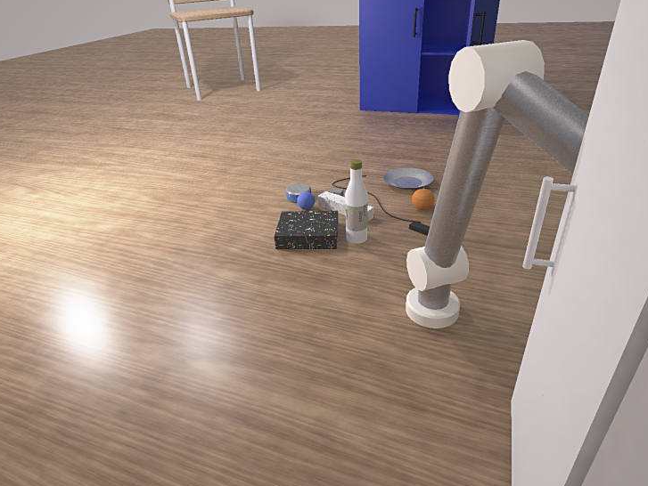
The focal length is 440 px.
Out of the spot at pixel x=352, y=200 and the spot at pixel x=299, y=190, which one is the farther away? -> spot at pixel x=299, y=190
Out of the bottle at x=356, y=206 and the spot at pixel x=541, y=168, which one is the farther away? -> spot at pixel x=541, y=168
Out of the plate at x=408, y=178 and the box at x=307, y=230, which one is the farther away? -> plate
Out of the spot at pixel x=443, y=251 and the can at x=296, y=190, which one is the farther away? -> can at x=296, y=190
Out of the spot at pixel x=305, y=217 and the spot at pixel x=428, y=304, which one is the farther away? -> spot at pixel x=305, y=217
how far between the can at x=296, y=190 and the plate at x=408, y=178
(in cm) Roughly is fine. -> 41
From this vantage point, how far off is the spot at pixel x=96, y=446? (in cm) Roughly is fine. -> 74
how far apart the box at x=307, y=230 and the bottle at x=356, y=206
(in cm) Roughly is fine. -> 15
